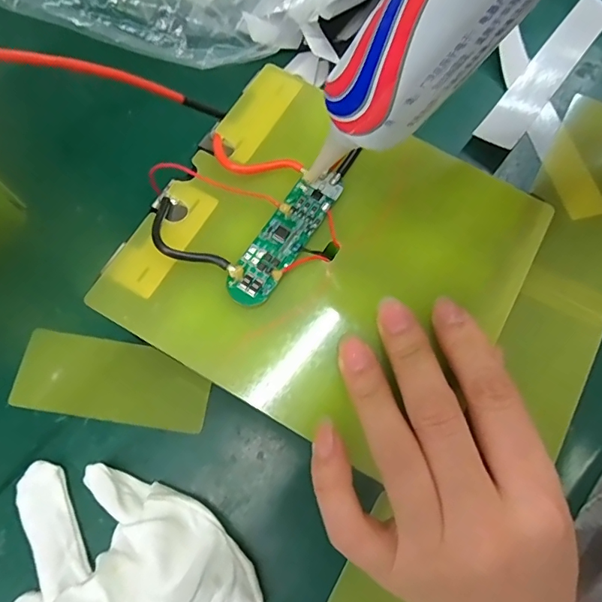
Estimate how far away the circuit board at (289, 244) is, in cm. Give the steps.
Edge pixels: (332, 173), (236, 302)
Actual span ≈ 6.3 cm
Span in the image = √((332 − 236)² + (302 − 173)²) = 161 px
Focal length ≈ 480 px
Distance = focal length × actual span ÷ span in the image = 480 × 6.3 ÷ 161 = 18.8 cm
